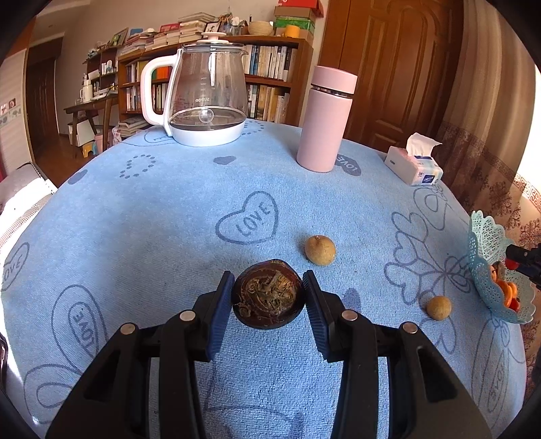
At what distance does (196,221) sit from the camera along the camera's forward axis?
0.20 m

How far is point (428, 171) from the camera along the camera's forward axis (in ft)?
1.07

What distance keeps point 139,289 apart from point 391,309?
21.1cm

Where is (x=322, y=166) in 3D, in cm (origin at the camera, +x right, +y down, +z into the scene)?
(8.3, -8.8, 30.6)

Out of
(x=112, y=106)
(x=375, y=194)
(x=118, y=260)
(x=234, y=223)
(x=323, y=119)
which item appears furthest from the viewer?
(x=112, y=106)

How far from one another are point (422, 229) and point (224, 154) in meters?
0.32

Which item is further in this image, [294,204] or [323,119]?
[323,119]

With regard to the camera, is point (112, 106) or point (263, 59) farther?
point (112, 106)

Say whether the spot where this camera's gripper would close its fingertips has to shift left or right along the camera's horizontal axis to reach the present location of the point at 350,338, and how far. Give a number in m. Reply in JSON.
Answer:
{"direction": "right", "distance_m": 0.030}

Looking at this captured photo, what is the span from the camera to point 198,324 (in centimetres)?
7.2

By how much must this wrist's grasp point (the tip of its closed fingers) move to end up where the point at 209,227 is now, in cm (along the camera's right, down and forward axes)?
(-5.5, -3.0, 6.2)

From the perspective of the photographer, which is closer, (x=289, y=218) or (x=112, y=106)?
(x=289, y=218)

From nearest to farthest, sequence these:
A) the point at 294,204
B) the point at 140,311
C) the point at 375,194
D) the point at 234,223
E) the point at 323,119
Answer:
the point at 140,311 < the point at 234,223 < the point at 294,204 < the point at 323,119 < the point at 375,194

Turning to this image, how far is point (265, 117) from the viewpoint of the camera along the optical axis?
3.574ft

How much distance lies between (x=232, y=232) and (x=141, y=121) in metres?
1.87

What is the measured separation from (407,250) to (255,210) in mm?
187

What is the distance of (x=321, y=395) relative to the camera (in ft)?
0.32

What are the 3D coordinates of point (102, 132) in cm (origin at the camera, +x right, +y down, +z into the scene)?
(-150.9, -82.3, 131.2)

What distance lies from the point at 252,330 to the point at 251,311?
0.138ft

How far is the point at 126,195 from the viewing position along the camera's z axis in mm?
201

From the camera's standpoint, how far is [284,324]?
101 mm

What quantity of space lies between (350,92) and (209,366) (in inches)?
13.10

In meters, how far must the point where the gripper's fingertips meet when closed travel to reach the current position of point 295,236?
0.08

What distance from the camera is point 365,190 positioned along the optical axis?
0.945 ft

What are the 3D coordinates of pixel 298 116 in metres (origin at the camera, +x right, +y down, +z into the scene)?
(0.182, -0.643, 1.132)

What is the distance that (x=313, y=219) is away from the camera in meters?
0.22

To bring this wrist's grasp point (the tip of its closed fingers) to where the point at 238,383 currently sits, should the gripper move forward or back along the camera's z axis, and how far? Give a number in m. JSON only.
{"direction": "back", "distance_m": 0.031}
